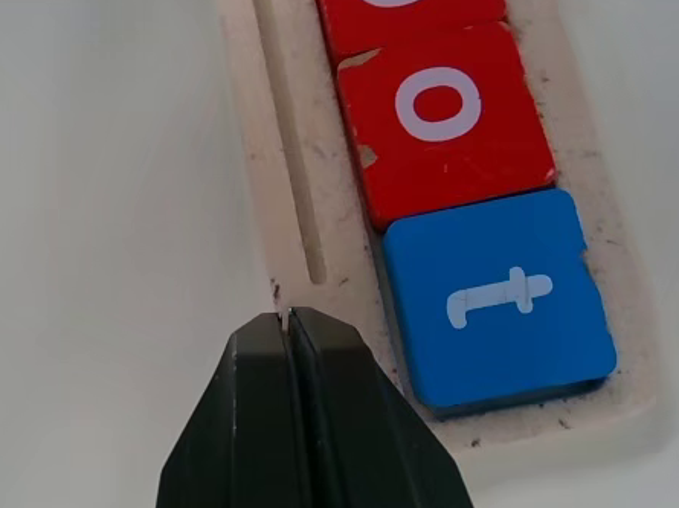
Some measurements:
To push the blue block @ x=498, y=301 off the nearer of the photo's left and right edges, which side of it do I poke, left or right? Answer: Left
If this image were a map with north pointing up, which of the blue block @ x=498, y=301 or the red block @ x=440, y=113 would lie further north? Answer: The red block
